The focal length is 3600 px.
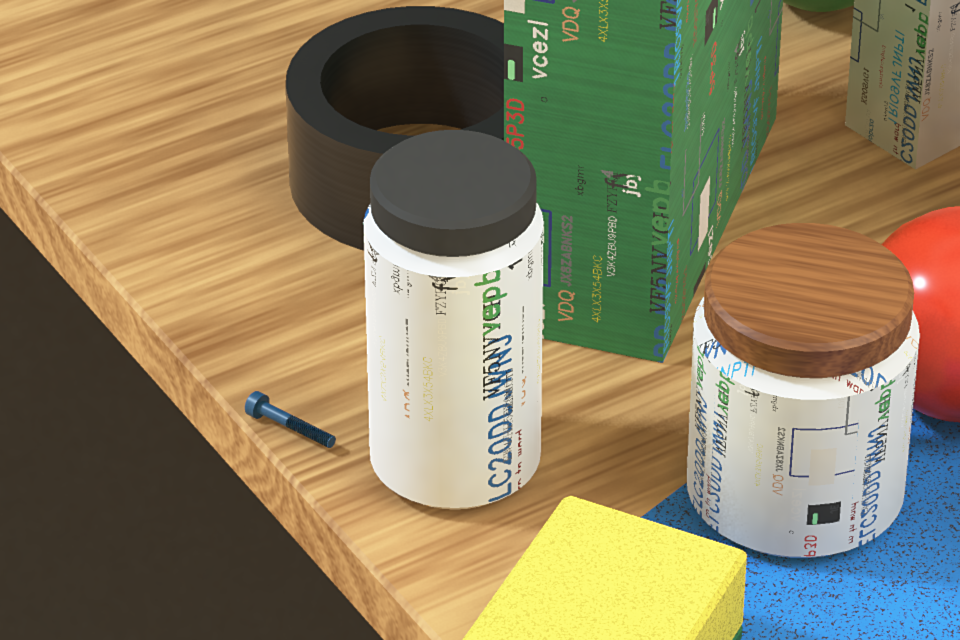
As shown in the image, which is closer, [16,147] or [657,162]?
[657,162]

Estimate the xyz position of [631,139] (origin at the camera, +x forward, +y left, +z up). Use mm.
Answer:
(1274, -54, 64)

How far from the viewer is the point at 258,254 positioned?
1.385m

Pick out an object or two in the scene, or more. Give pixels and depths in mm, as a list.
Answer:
- bolt [296, 424]: 1295 mm

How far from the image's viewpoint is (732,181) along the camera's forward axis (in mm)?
1392

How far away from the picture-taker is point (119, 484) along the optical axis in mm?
1854

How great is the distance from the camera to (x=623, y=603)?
1172mm

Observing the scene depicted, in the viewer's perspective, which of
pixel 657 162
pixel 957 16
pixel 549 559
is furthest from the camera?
pixel 957 16

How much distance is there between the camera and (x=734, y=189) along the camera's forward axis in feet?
4.591

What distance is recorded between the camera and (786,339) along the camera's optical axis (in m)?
1.189

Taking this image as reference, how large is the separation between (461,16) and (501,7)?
9.4 cm

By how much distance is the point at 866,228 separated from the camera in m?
1.398

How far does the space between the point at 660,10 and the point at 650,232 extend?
0.314 feet

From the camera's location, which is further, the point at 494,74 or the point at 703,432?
the point at 494,74

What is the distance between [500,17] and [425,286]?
1.101ft

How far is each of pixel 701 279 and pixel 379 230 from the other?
0.655 feet

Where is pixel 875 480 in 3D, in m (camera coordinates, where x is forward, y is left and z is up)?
(1.229, -0.135, -0.055)

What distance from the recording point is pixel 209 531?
1910 millimetres
